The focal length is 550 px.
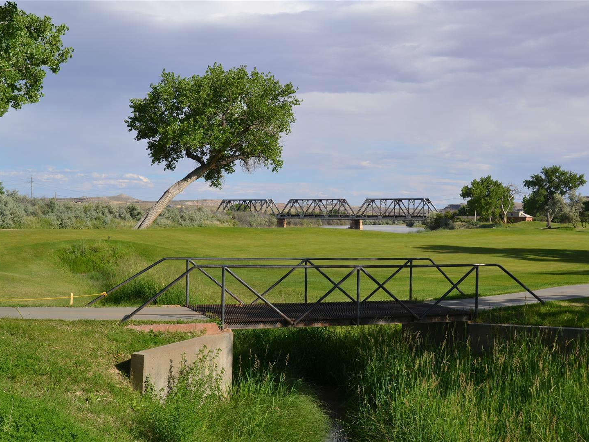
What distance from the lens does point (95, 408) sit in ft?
20.3

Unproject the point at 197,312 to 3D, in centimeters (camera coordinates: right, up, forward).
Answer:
(-169, -159, 965)

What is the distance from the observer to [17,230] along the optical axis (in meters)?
26.3

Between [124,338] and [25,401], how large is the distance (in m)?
2.18

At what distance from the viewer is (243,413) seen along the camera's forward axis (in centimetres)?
764

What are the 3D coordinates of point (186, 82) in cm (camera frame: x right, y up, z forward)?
(-647, 828, 3318)

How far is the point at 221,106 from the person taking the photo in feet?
110

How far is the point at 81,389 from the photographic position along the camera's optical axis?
21.3 feet

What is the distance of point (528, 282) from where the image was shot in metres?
16.7

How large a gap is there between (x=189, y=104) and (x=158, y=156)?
4.66 meters

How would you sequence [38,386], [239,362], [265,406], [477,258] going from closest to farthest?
[38,386], [265,406], [239,362], [477,258]

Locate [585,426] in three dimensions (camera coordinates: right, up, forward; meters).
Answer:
(3.49, -2.45, 6.62)

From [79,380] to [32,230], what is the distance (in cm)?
2226

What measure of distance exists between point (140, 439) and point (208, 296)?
23.8 feet

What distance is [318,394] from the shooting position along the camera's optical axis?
9639 millimetres

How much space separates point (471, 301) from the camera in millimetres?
12470

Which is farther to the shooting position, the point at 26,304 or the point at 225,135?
the point at 225,135

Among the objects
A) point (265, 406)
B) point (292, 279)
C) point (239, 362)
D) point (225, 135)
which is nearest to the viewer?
point (265, 406)

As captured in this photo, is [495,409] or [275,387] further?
[275,387]

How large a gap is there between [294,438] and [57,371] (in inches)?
128

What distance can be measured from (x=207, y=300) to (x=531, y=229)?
52.9 m

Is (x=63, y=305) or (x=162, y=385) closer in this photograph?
(x=162, y=385)

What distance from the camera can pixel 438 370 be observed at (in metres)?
8.65
